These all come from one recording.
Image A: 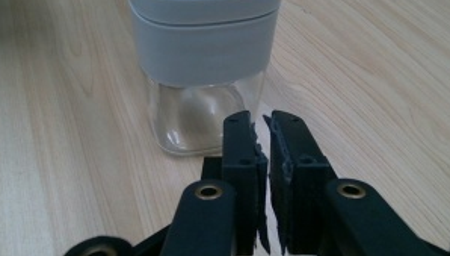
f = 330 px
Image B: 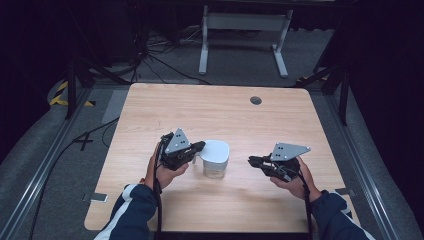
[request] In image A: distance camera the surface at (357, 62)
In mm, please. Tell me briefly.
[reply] Estimated at 300 millimeters.
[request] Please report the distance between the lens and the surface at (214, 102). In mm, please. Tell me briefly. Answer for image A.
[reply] Depth: 218 millimeters.
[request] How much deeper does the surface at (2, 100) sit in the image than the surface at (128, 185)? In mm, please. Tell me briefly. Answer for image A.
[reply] 33 millimeters.
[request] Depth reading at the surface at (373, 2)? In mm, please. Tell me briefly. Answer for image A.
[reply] Roughly 369 millimeters.
